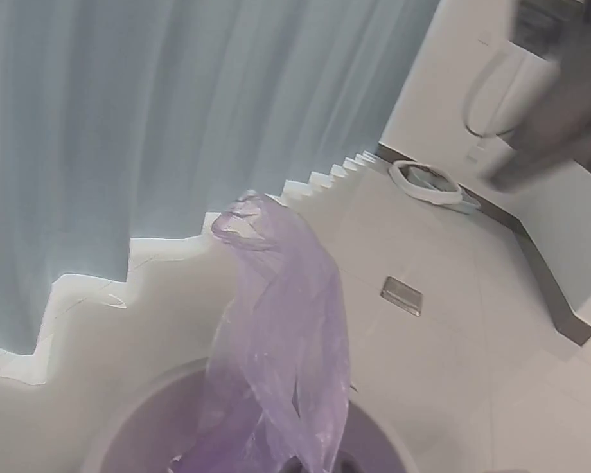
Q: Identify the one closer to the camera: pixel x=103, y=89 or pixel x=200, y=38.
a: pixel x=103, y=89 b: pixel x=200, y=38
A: a
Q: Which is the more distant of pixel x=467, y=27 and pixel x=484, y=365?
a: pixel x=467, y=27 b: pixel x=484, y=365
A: a
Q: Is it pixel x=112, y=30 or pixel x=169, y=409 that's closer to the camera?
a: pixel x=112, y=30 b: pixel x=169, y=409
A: b
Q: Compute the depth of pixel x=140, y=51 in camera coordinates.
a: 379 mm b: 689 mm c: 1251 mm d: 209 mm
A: a
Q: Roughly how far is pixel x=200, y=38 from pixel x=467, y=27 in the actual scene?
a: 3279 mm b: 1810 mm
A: b
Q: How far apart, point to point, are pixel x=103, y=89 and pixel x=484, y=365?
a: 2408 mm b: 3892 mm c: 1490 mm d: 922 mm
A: d
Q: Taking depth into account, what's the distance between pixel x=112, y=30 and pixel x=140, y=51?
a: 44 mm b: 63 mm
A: a
